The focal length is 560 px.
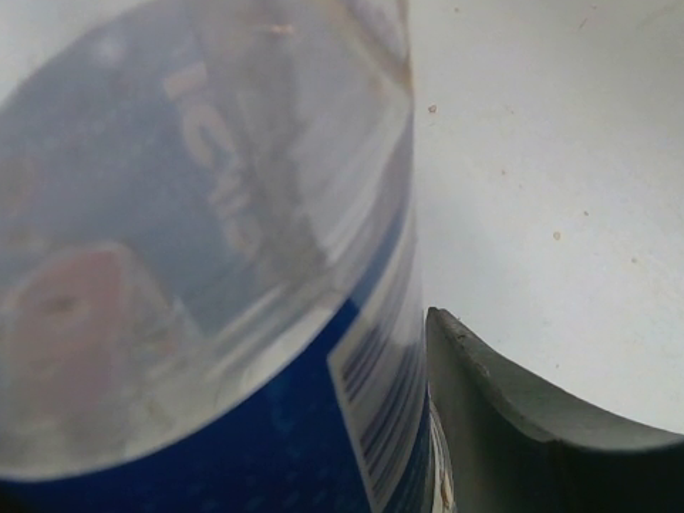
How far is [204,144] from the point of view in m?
0.276

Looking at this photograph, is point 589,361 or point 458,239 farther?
point 458,239

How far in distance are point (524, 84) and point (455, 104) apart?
3.3cm

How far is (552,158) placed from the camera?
0.828 feet

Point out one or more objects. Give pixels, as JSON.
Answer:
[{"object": "water bottle", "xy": [167, 266]}]

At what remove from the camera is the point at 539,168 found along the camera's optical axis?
256 millimetres

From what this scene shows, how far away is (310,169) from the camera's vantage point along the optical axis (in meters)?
0.287

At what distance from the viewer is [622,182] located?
0.787ft

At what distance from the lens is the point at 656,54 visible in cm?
22.9

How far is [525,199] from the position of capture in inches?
10.23

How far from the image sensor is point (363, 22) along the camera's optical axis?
293mm

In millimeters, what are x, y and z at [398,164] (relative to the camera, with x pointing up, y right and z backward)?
(48, 30, -291)

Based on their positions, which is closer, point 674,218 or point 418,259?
point 674,218

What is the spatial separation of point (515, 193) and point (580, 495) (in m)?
0.217

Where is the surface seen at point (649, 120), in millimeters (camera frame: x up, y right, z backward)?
(58, 130, -233)

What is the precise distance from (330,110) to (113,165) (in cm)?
11.2

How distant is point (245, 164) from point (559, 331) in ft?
0.566

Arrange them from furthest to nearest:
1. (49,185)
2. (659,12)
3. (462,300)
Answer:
1. (462,300)
2. (49,185)
3. (659,12)
